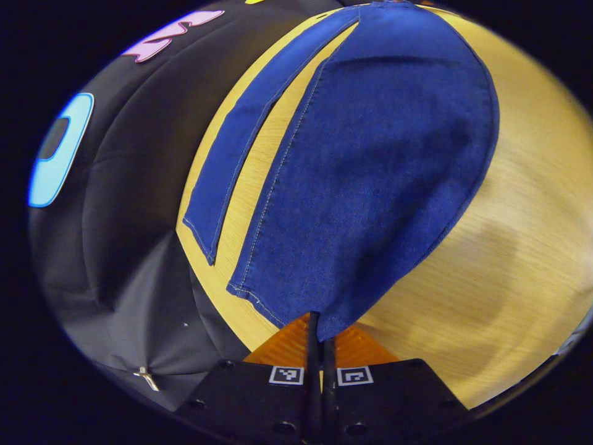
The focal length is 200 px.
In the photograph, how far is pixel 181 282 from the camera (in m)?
0.457

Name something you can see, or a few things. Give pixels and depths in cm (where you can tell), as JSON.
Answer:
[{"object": "jeans", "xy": [374, 179], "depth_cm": 10.6}, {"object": "desk", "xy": [534, 247]}]

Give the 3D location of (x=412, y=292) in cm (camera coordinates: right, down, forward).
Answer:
(6.2, 4.4, 8.7)

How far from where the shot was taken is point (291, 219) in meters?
0.152

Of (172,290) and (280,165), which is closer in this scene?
(280,165)

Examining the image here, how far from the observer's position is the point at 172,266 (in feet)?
1.477

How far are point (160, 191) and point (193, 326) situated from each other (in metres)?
0.387

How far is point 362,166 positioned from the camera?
111mm

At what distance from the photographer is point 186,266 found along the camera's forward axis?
1.592 feet

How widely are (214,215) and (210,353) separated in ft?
1.274

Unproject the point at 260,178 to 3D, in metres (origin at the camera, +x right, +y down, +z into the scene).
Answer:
(-0.039, -0.053, 0.204)

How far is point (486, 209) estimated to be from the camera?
63mm

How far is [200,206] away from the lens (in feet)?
1.064

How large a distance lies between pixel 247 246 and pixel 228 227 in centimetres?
6.5

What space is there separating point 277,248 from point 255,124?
188 mm

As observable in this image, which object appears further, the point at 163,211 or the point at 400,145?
the point at 163,211

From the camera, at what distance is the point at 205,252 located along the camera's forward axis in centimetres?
28.7

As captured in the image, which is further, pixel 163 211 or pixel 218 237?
pixel 163 211
